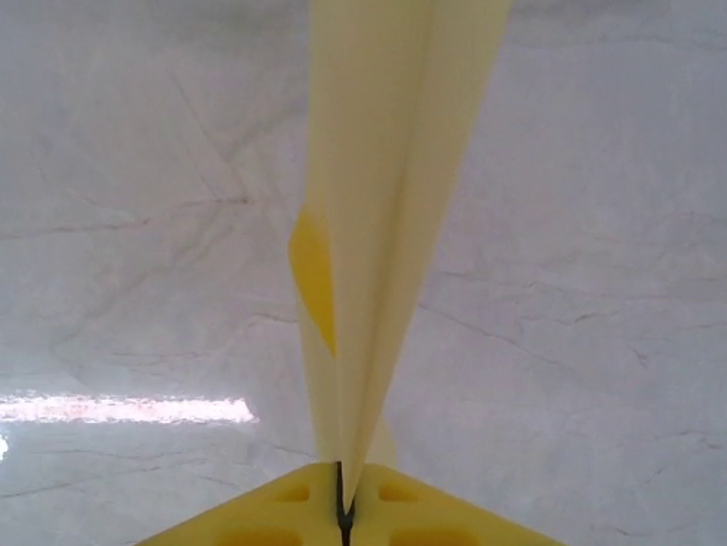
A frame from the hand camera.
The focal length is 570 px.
Prompt: What's the difference between how far the point at [626, 414] is and how far the point at [107, 330] is from the camera?
Response: about 0.111 m

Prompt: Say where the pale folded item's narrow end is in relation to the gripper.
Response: Between the gripper's two jaws

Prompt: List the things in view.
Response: A gripper, a pale yellow folded sheet, a marbled surface

Prompt: If you stretched a string from the folded paper at [394, 147] straight to the point at [107, 330], how long would it be?
Response: about 0.130 m

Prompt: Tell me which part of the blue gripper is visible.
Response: The gripper is yellow, not blue; its jaw tips are visible

Prompt: How far is the point at [213, 387] from me, looking through this camera?
Response: about 0.224 m

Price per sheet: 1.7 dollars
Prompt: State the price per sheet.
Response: 1.7 dollars

Prompt: Would you say the point at [330, 297] sits under 0.1 m away from the camera? Answer yes or no.
Response: no

